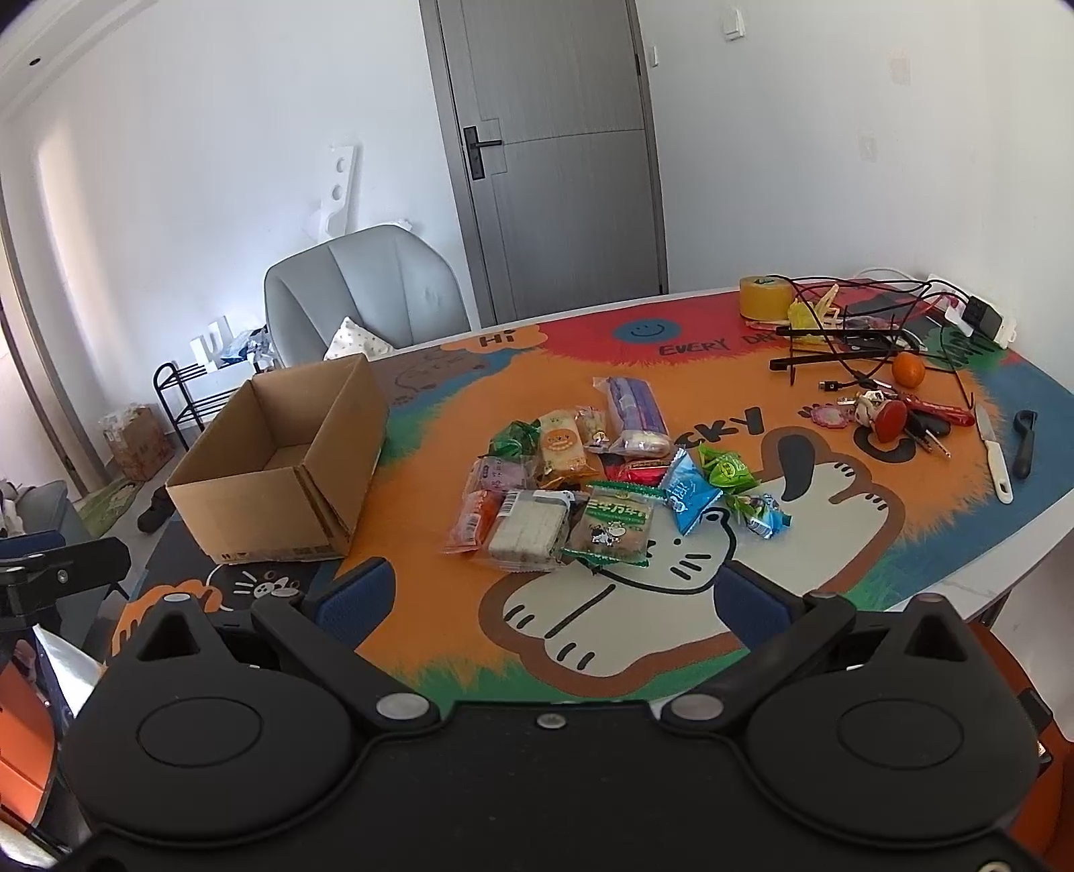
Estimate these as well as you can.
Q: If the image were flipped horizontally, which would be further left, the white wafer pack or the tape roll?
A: The tape roll
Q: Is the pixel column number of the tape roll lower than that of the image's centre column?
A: No
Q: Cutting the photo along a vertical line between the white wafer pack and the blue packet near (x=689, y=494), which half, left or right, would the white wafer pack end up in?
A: Left
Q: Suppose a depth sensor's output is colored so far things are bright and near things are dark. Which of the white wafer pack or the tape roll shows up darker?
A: The white wafer pack
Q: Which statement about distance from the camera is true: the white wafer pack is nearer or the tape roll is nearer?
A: The white wafer pack is nearer
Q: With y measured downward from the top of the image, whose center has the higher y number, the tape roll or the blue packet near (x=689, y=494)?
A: The blue packet
